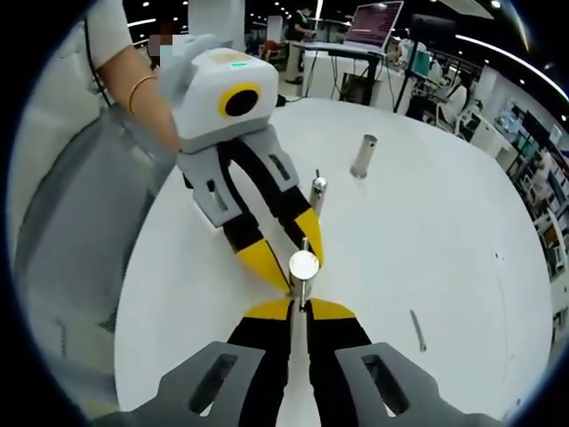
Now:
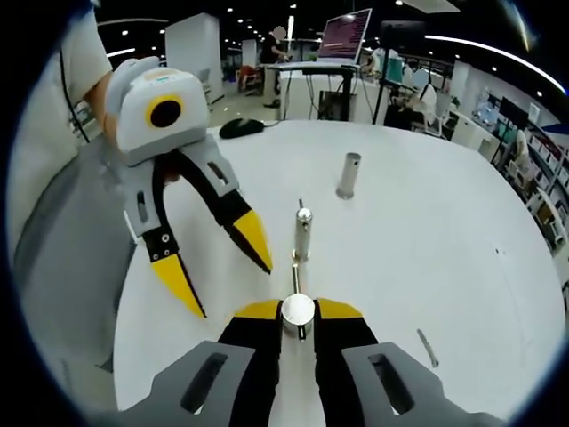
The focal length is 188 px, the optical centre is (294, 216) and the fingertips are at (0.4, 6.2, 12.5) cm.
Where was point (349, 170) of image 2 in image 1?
[365, 150]
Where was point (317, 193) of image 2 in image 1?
[333, 168]
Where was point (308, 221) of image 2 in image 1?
[323, 190]
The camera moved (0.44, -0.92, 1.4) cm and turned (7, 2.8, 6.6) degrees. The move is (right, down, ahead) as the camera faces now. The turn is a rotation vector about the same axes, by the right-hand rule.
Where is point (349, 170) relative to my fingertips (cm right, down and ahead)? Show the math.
Same point in image 1: (365, 150)
Lens distortion: small
Without the rotation = (365, 150) rotated by (-7, -2.8, -6.6) degrees = (346, 169)
Parallax in x = 346 - 349 = -3 px, too small to triangulate
Depth ~ 22.5 cm
Right of the camera ~ 6.9 cm
Down from the camera ~ -5.8 cm
Offset = (right, down, depth) - fingertips = (6.9, -5.8, 22.5) - (0.4, 6.2, 12.5) = (6.5, -12.0, 10.0) cm
Would closing now pinch that exact spot? no
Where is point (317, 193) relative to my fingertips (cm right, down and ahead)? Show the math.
Same point in image 1: (333, 168)
Lens distortion: small
Without the rotation = (333, 168) rotated by (-7, -2.8, -6.6) degrees = (318, 189)
Parallax in y = 189 - 193 = -4 px, too small to triangulate
Depth ~ 26.5 cm
Right of the camera = (x - centre x) * depth / focal length = (317 - 294) * 26.5 / 188 = 3.2 cm
Down from the camera = (y - centre y) * depth / focal length = (193 - 216) * 26.5 / 188 = -3.2 cm
Offset = (right, down, depth) - fingertips = (3.2, -3.2, 26.5) - (0.4, 6.2, 12.5) = (2.8, -9.4, 14.0) cm
Would closing now pinch that exact spot? no
